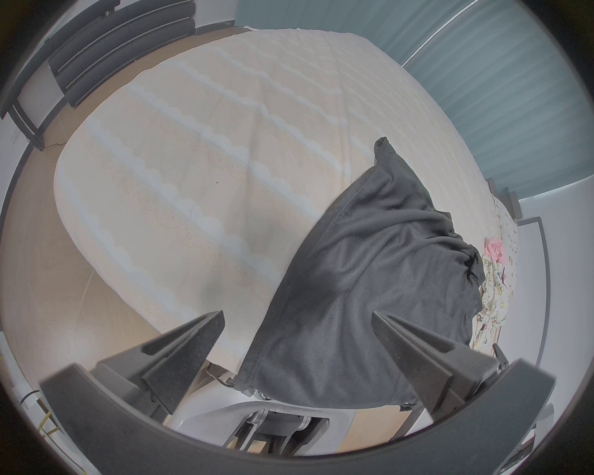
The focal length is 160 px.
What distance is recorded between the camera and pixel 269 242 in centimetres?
15.1

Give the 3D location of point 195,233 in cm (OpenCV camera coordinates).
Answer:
(-9.0, -0.3, 12.9)

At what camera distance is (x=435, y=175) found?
30.0 centimetres

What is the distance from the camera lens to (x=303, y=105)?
0.649 feet

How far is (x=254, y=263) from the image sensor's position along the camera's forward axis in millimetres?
143

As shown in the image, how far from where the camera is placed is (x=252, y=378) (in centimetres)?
12.2

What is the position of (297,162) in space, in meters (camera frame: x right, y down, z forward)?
(0.002, -0.086, 0.175)

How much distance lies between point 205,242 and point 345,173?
0.178m

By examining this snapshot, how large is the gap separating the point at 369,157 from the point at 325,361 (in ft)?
0.906

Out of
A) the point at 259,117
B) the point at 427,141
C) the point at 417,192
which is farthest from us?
the point at 427,141

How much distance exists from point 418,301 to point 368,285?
0.117 metres

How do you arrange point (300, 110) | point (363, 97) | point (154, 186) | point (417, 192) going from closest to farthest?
1. point (154, 186)
2. point (300, 110)
3. point (417, 192)
4. point (363, 97)

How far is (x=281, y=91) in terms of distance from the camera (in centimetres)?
19.1

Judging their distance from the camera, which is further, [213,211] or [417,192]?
[417,192]

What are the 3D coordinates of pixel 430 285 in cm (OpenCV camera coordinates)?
(22.8, 8.3, 21.8)

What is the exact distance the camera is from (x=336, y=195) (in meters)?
0.185

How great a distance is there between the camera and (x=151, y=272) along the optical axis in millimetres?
111

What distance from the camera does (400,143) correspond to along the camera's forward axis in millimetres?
263

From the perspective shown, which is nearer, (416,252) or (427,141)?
(416,252)

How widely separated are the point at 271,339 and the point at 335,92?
1.245ft

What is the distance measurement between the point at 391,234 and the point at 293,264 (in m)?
0.141

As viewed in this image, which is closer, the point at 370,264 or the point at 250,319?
the point at 250,319

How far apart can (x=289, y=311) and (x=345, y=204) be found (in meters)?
0.126
